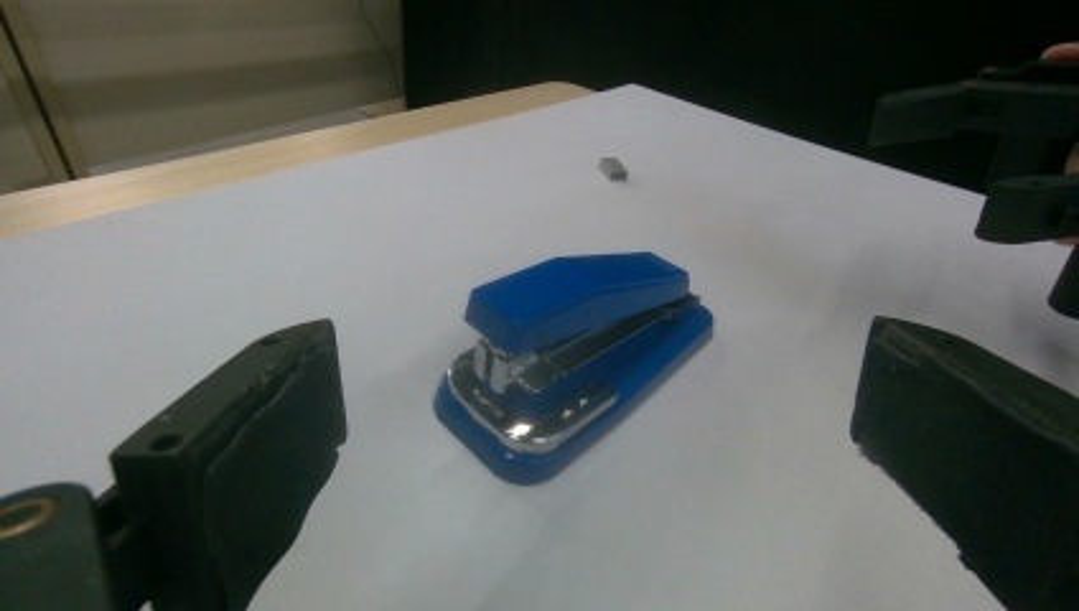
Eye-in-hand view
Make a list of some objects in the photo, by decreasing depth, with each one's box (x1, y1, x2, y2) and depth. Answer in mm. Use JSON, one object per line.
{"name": "small gray staple block", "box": [601, 158, 629, 181], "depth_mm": 403}
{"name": "blue stapler", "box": [435, 252, 713, 484], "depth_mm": 203}

